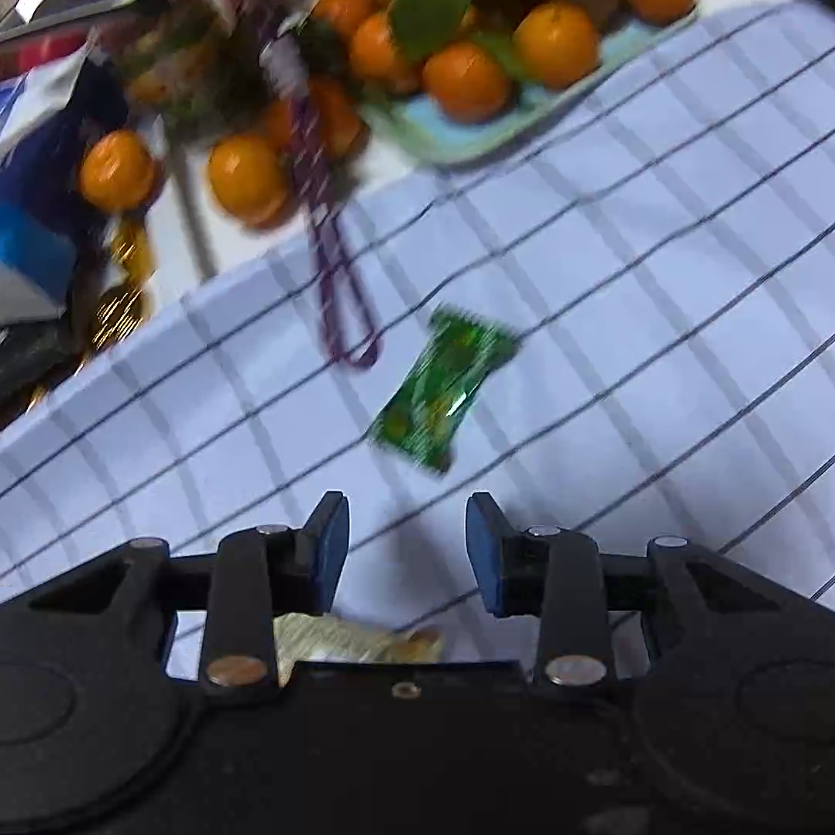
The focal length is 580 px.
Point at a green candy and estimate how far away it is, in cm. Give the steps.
Location: (439, 391)
Edges: (406, 458), (483, 318)
Size in pixels = sqrt((483 - 406)**2 + (458 - 318)**2) = 160 px
True size ~ 5.7 cm
Depth = focal length * true size / size in pixels = 580 * 5.7 / 160 = 20.7 cm
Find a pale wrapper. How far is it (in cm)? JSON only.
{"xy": [350, 639], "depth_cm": 17.3}
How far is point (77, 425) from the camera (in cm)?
23.0
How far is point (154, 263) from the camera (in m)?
0.274
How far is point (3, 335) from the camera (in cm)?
27.0
